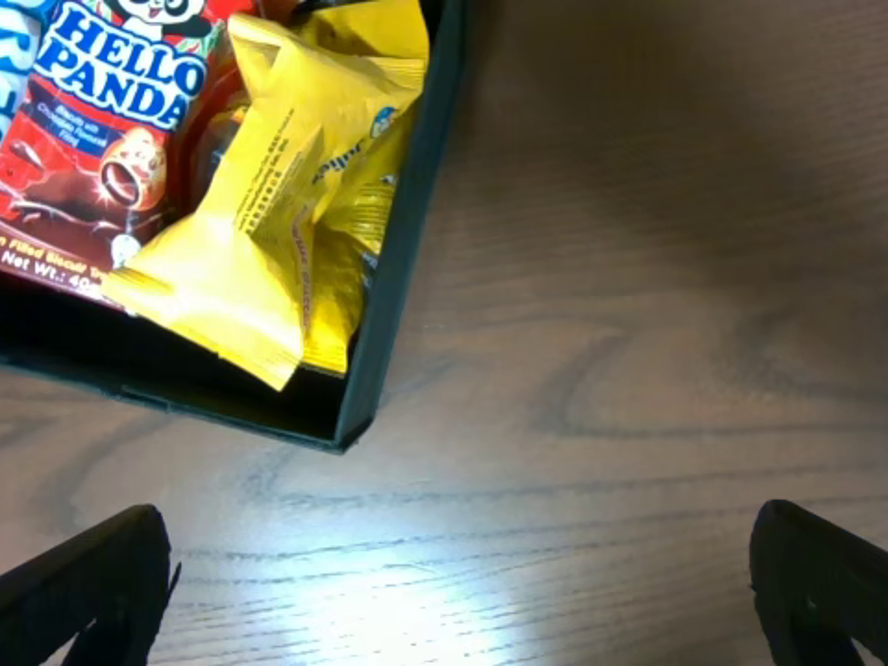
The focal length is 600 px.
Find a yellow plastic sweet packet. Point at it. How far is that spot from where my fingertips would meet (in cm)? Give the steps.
Where the fingertips would meet: pixel (448, 551), depth: about 9.5 cm
Yellow plastic sweet packet: pixel (215, 280), depth: about 18.7 cm
Forward = object depth - fingertip depth = 18.7 - 9.5 = 9.2 cm
Right of the fingertips: about -7.3 cm
Down from the fingertips: about -5.1 cm
Straight-line distance = sqrt(forward^2 + right^2 + down^2) = sqrt(9.2^2 + (-7.3)^2 + (-5.1)^2) = 12.8 cm
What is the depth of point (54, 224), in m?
0.196
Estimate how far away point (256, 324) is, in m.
0.193
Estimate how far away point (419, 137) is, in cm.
21.7
